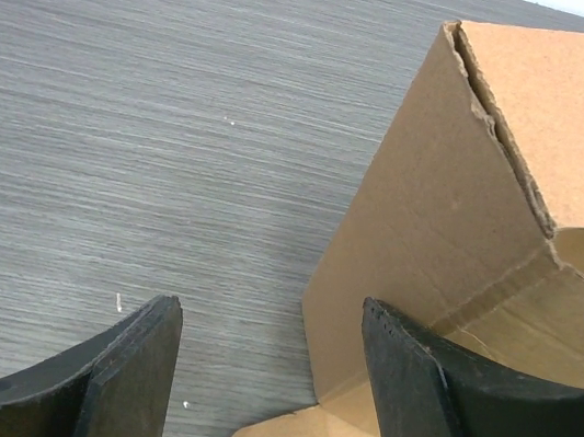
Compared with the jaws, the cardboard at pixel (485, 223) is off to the right.
